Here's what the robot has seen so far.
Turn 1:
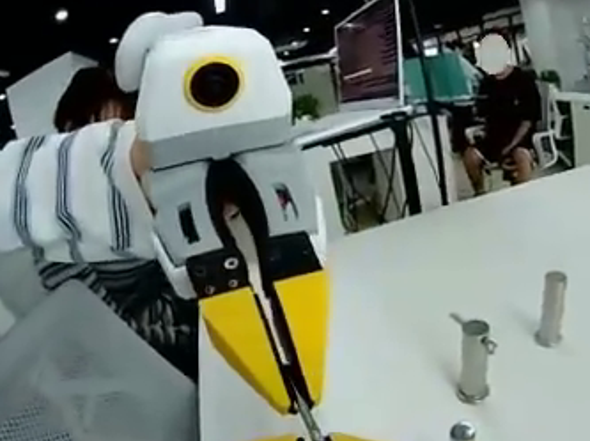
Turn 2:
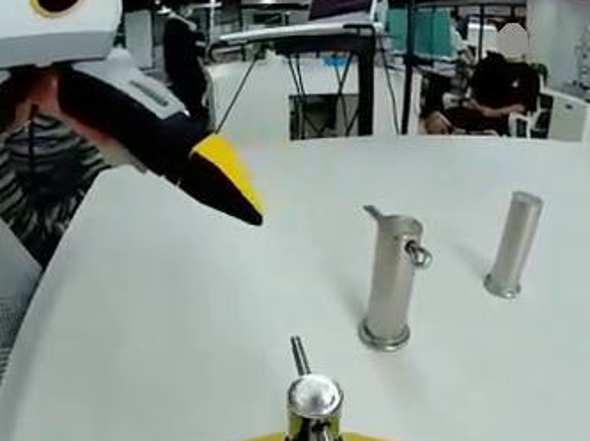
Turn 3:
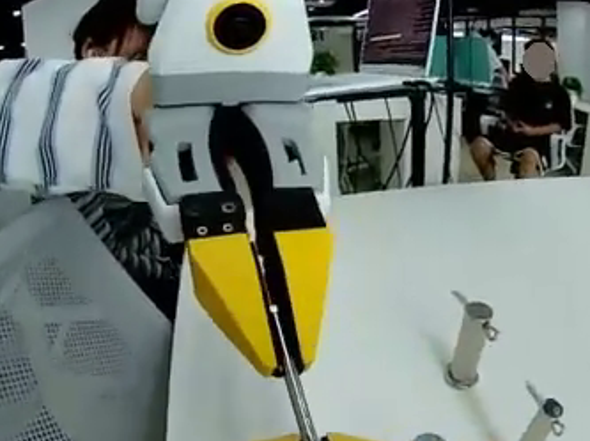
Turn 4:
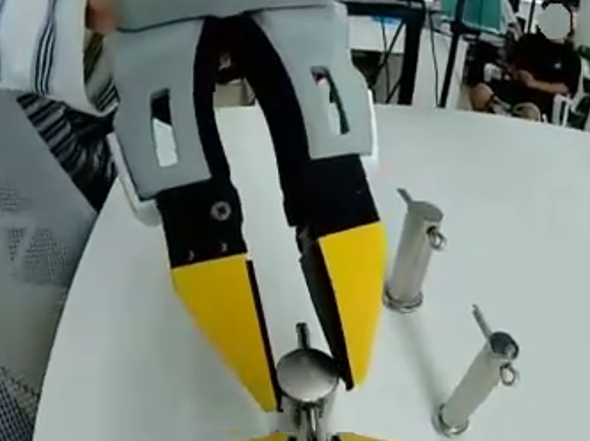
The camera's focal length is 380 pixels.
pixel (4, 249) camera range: 21.0 cm
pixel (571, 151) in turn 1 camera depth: 288.6 cm
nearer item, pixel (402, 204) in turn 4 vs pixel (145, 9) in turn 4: Pixel (145, 9) in turn 4
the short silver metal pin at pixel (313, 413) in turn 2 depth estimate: 8.2 cm
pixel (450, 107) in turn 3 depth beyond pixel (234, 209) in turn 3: 167.5 cm
